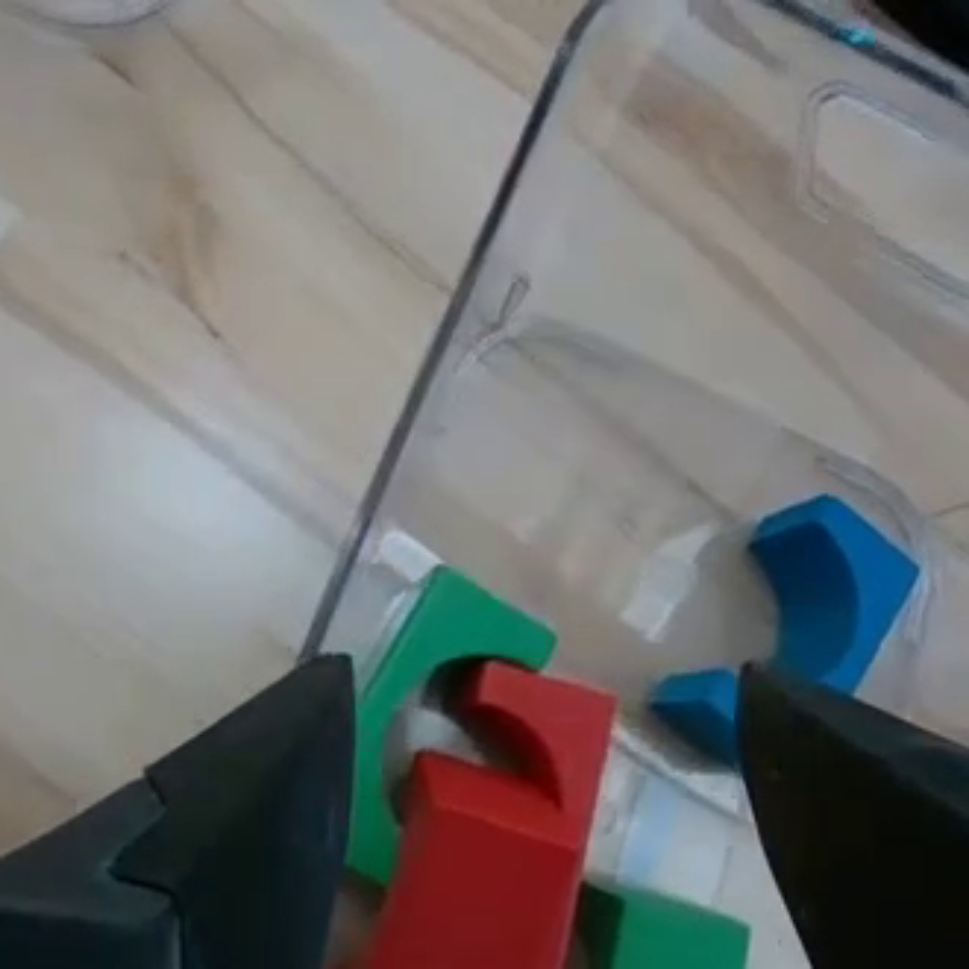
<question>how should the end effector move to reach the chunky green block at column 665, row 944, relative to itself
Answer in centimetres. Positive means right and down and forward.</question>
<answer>2.8, 9.0, 5.4</answer>
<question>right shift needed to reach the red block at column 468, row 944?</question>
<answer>no</answer>
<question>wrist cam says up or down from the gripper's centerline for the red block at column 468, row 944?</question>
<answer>down</answer>
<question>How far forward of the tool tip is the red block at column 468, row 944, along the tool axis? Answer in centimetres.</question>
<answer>4.1</answer>
